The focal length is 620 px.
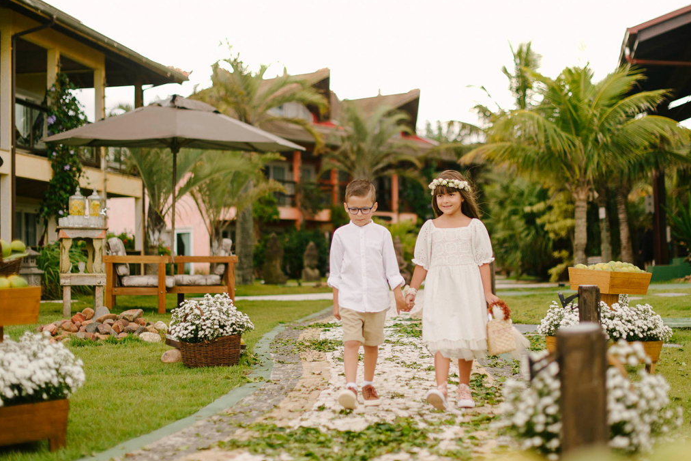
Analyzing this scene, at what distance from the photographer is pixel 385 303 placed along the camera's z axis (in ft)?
13.8

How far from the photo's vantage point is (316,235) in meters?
24.8

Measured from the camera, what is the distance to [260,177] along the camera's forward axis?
736 inches

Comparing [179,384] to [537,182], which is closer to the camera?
[179,384]

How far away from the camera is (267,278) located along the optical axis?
19.9 meters

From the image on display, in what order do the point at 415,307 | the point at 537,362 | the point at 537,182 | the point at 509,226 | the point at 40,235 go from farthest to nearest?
the point at 509,226, the point at 537,182, the point at 40,235, the point at 415,307, the point at 537,362

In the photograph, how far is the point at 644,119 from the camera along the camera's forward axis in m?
13.2

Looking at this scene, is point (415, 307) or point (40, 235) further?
point (40, 235)

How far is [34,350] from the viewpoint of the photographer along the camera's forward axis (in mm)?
3232

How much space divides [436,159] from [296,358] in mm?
24819

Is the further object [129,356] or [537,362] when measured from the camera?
[129,356]

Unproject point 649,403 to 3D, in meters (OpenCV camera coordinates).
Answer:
(1.14, 0.65, 2.35)

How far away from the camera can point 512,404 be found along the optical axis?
7.80 ft

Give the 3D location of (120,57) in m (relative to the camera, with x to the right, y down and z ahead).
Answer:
(-5.47, -4.21, 15.18)

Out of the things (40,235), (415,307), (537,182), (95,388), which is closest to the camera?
(95,388)

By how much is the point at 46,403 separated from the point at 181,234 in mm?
24152

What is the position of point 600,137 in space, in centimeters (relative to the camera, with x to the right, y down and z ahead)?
(541, -197, 1325)

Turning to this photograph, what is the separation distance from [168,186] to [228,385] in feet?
36.9

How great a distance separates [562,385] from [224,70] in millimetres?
17315

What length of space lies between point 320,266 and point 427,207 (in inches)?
312

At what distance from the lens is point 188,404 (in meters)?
3.99

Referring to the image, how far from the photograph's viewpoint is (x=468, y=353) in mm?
4017

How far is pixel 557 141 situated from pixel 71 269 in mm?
10054
